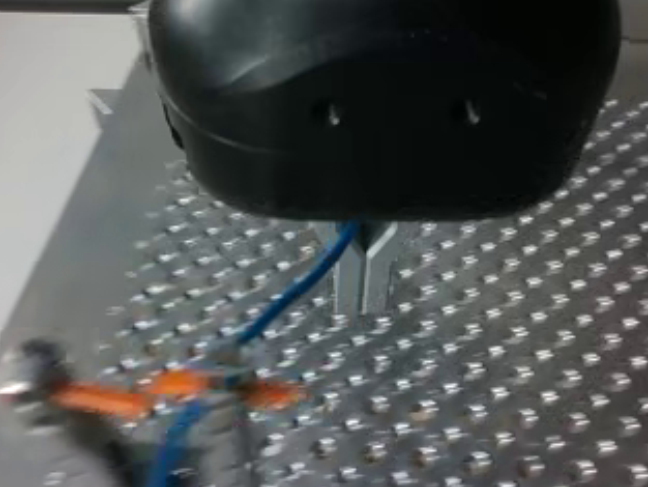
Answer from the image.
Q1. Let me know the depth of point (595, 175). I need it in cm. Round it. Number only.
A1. 35

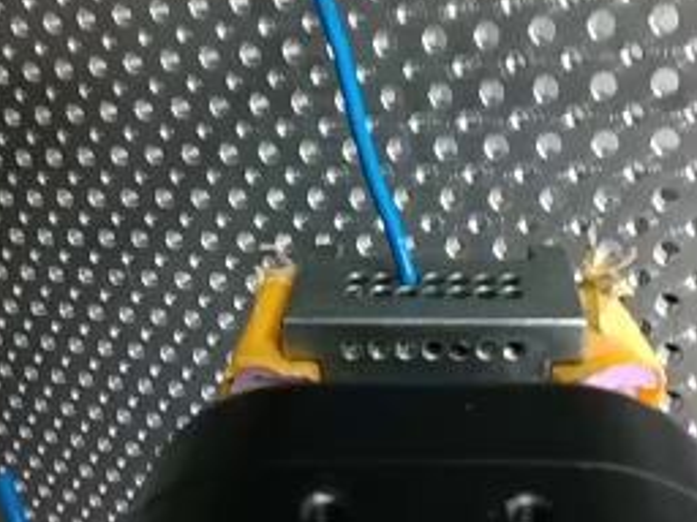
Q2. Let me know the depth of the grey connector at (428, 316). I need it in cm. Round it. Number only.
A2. 12

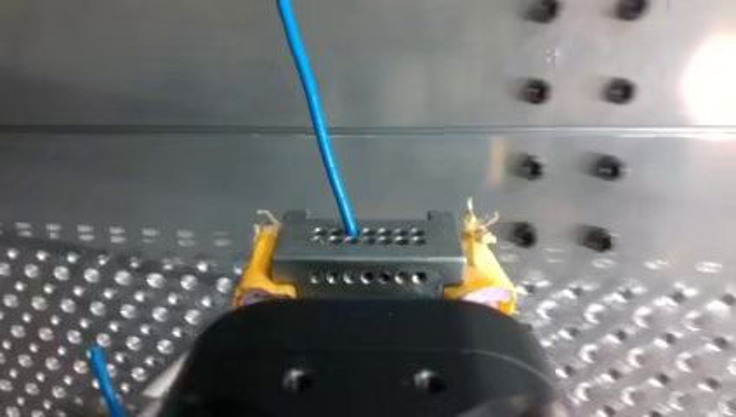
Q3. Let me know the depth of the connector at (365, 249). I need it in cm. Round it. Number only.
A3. 12

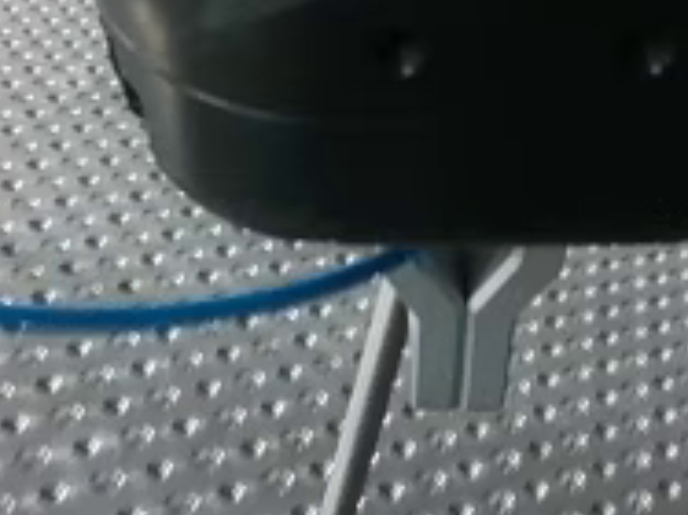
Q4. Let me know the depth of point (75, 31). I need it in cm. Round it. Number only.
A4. 55

